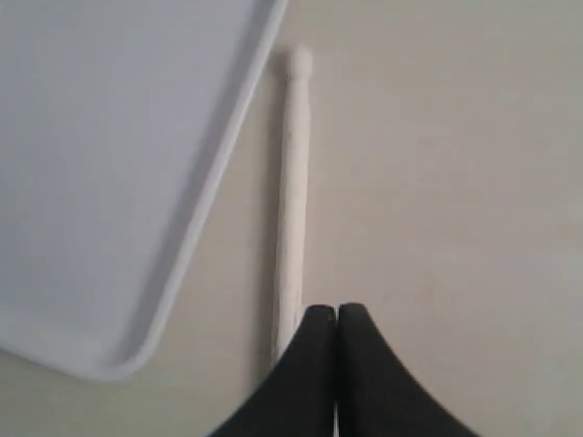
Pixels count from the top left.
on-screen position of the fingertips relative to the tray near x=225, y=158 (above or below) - below
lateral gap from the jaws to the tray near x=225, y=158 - 0.055 meters to the left
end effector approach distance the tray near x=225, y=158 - 0.156 meters
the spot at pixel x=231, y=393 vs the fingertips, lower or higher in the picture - lower
